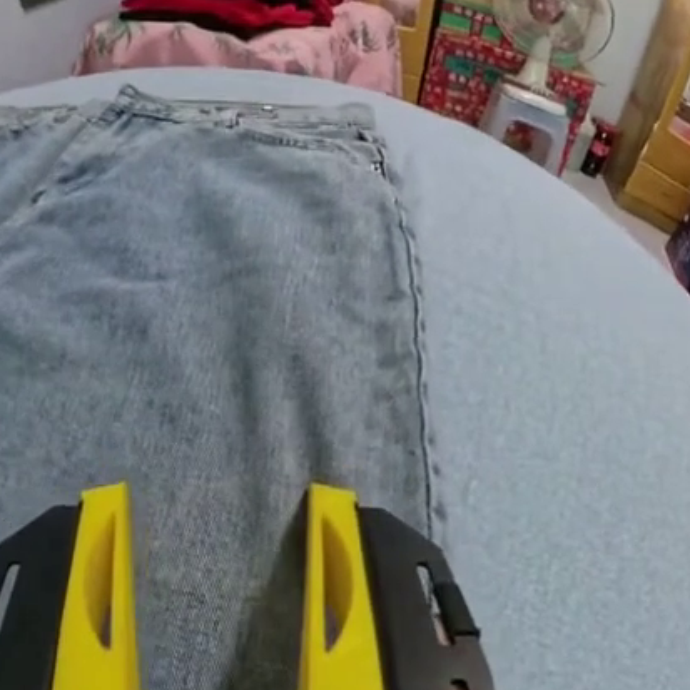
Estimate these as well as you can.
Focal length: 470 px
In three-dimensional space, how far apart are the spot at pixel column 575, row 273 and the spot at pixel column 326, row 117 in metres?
0.244 meters
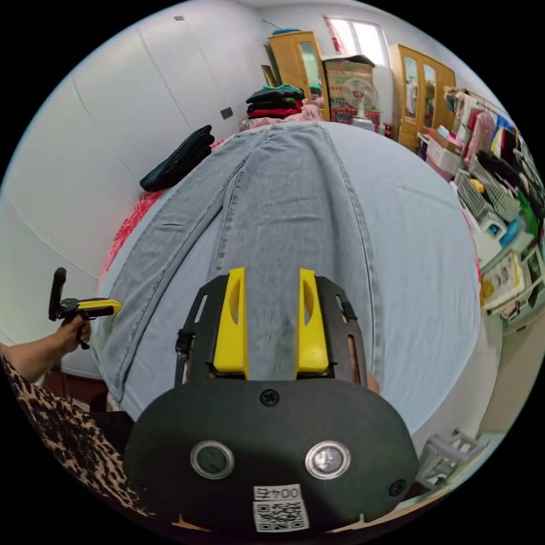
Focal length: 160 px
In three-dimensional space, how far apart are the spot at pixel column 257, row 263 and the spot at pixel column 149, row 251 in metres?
0.356 meters
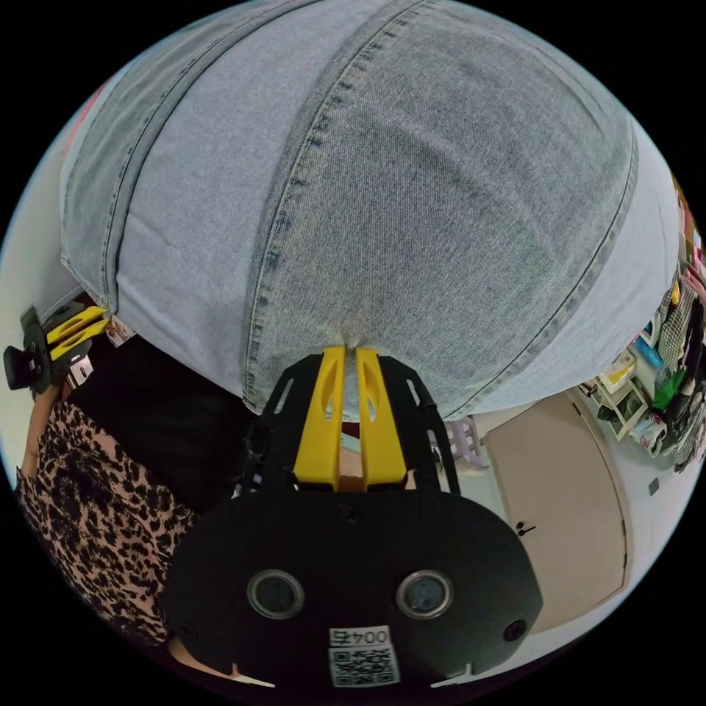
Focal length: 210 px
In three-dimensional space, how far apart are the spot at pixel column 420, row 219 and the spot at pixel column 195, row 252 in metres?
0.176 meters
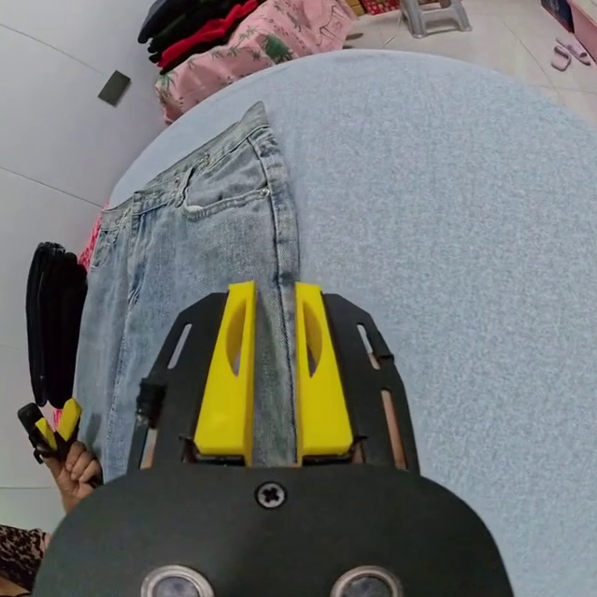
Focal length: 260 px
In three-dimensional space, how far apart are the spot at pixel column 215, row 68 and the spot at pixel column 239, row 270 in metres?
0.980 meters
